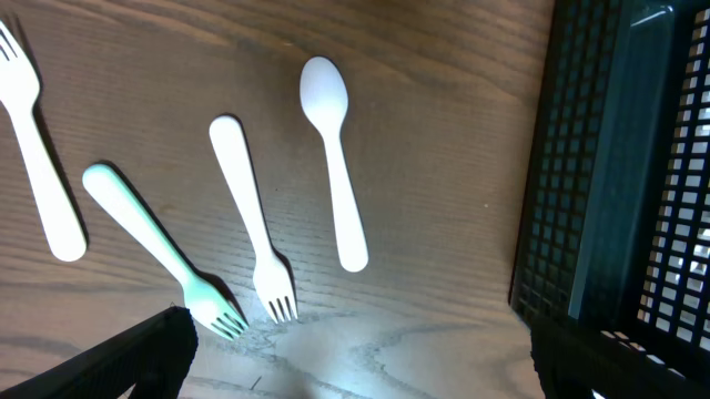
- Wrist image vertical direction from the tool axis for the white spoon located at (324, 93): up
